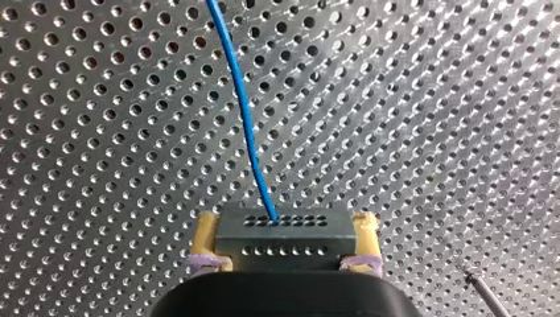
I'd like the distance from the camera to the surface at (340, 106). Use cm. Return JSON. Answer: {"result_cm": 31.9}
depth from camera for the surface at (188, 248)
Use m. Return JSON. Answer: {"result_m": 0.367}
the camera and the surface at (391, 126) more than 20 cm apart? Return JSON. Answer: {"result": true}
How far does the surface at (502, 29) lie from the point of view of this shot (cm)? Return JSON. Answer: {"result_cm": 30.4}
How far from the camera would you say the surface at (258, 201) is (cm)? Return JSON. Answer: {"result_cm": 35.3}
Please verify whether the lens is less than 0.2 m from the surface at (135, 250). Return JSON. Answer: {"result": false}
